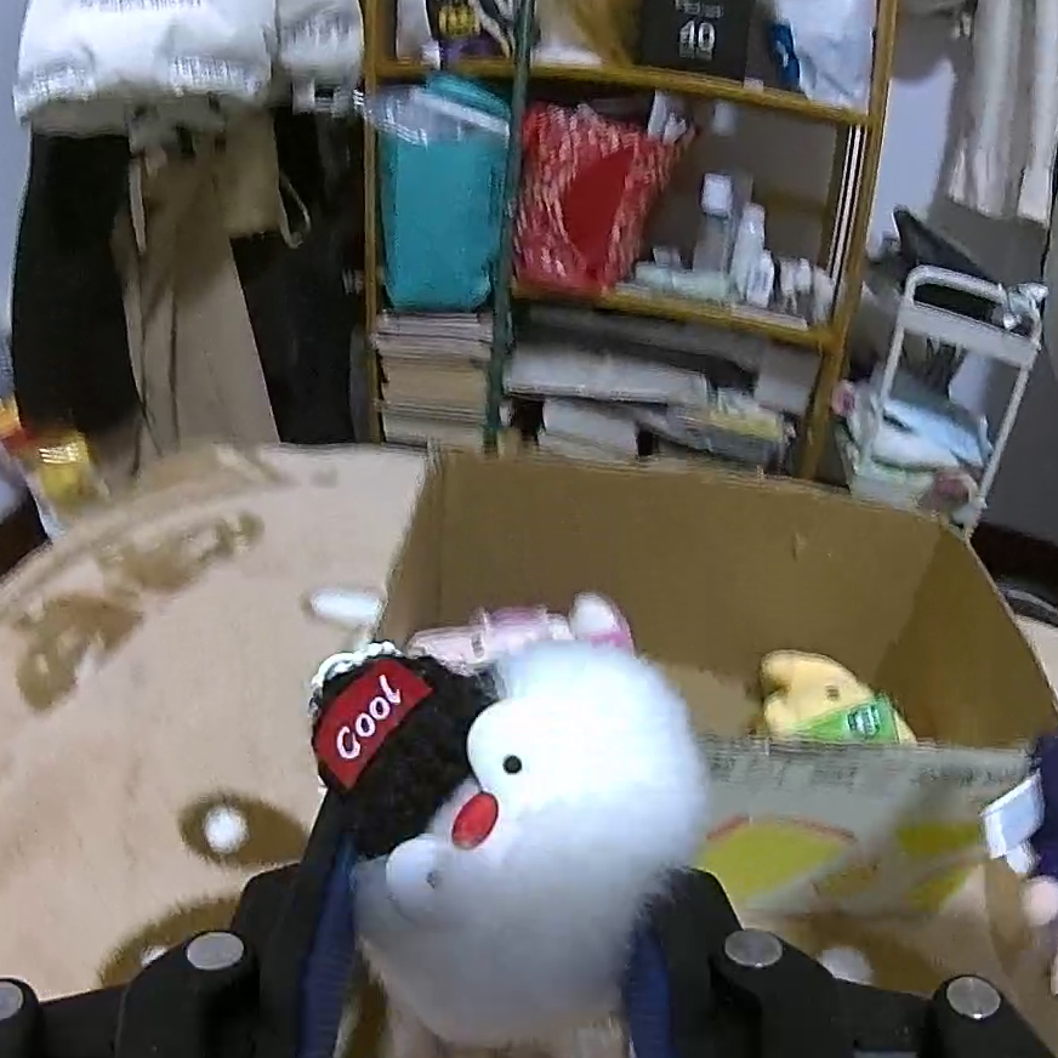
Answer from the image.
The white fluffy penguin plush at x=495, y=922 is roughly 4.7 cm across.
Measured from the camera, the yellow plush at x=806, y=686 is 31.2 cm away.
A string stretched from the cardboard box at x=724, y=572 to the white fluffy penguin plush at x=495, y=922 would measure 27.0 cm.
